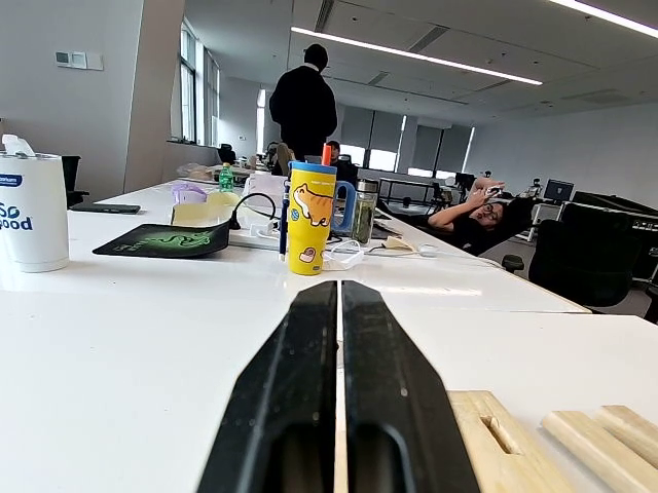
From the viewpoint, the surface at 246,251 is farther than the surface at 53,271 by approximately 22.4 centimetres.
In the real scene, the surface at 144,381 and the table at 122,348 are separated by 6.4 centimetres, point to point.
In terms of distance to the camera, between the surface at 144,381 and the surface at 386,333 the larger belongs to the surface at 144,381.
In this image, the depth of the table at 122,348 is roughly 31.9 centimetres.
